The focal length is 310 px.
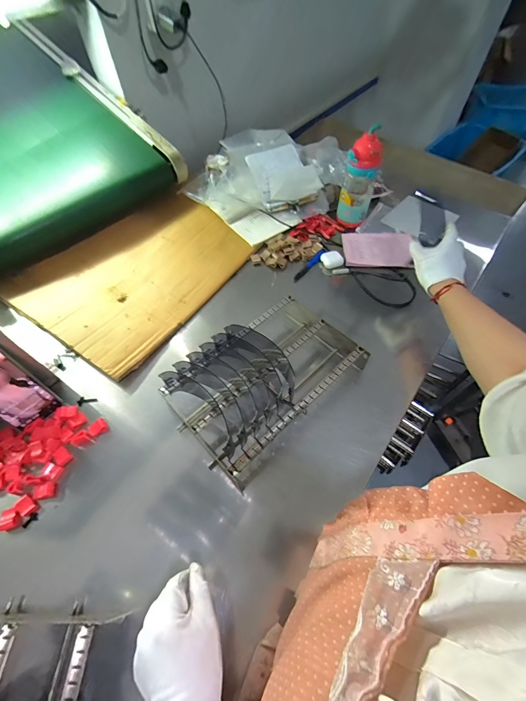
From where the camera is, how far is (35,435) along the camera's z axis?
513mm

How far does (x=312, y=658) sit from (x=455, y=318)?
0.499 m

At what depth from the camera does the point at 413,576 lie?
20.9cm

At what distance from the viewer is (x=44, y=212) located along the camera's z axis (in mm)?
681

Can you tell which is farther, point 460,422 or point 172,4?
point 460,422

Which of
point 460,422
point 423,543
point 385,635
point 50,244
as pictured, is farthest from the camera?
point 460,422

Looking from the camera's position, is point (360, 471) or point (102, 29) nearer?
point (360, 471)

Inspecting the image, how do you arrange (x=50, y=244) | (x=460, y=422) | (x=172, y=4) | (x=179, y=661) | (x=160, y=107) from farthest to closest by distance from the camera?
(x=460, y=422)
(x=160, y=107)
(x=172, y=4)
(x=50, y=244)
(x=179, y=661)

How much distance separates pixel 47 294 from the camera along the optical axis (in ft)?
2.195

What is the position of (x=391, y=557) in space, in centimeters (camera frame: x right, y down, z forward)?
(9.8, 15.8, 23.6)

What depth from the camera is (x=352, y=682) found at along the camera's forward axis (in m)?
0.174

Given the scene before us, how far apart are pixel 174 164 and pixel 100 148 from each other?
0.176m

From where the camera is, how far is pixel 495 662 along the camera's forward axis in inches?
6.10

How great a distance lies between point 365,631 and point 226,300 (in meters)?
0.612

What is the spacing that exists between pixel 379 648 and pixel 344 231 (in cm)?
81.2

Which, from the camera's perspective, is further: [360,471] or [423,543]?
[360,471]

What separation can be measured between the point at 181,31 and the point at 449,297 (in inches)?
37.91

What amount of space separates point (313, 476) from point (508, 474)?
289 mm

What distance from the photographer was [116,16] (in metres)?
0.747

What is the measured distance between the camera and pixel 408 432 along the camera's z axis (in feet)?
3.845

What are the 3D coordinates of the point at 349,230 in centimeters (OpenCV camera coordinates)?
(22.9, -31.6, 81.5)

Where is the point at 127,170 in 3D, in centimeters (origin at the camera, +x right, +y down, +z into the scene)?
(-33.2, -44.1, 75.6)

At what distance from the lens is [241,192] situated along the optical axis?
0.818m
